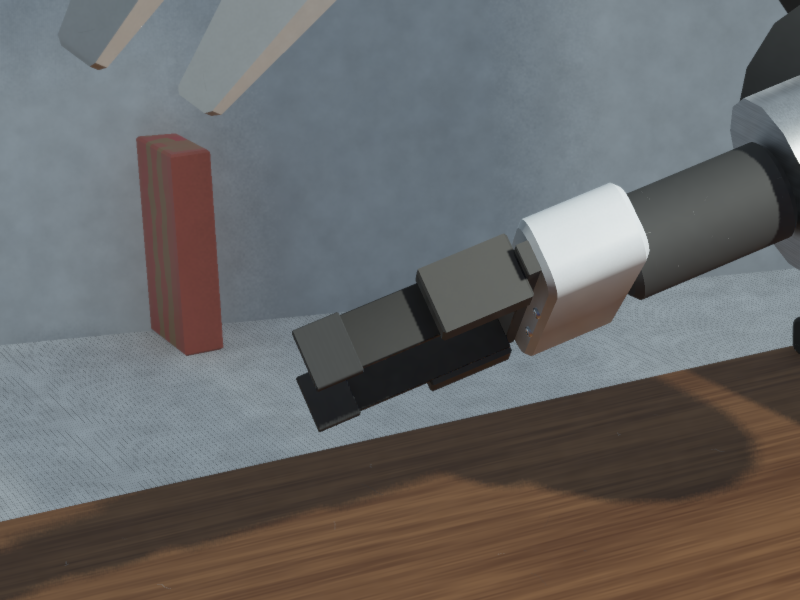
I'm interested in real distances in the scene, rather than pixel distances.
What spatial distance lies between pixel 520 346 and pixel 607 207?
12.5 centimetres

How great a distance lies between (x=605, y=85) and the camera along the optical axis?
338.9 cm

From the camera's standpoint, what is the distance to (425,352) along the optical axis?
88.9cm

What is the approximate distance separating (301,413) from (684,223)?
214.5 cm

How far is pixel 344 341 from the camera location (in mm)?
796

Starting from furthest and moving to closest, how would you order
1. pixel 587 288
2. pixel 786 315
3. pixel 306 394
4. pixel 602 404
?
pixel 786 315 → pixel 602 404 → pixel 306 394 → pixel 587 288

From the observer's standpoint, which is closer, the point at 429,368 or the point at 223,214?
the point at 429,368

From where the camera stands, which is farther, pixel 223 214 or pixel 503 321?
pixel 223 214

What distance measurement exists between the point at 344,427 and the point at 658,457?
177.4cm

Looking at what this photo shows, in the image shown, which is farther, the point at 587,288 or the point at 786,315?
the point at 786,315

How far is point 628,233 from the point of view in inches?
31.25

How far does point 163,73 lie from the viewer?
3234 millimetres

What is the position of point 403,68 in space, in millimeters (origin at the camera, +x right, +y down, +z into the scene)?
(6, -389, 3311)

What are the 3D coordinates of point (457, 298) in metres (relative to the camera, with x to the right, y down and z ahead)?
(0.023, -0.001, 0.791)

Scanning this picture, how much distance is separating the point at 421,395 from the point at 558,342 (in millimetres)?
2121

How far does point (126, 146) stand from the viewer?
3.258 metres

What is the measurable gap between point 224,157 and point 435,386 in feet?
8.008

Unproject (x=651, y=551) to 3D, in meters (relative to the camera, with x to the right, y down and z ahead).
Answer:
(0.130, 0.130, 1.020)

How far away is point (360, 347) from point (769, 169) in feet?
0.646

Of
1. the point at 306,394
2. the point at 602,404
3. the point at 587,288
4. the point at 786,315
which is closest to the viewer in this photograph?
the point at 587,288

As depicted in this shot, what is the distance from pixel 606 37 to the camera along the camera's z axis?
3364 mm

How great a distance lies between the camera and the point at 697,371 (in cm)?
127.5

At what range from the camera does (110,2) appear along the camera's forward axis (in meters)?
0.450
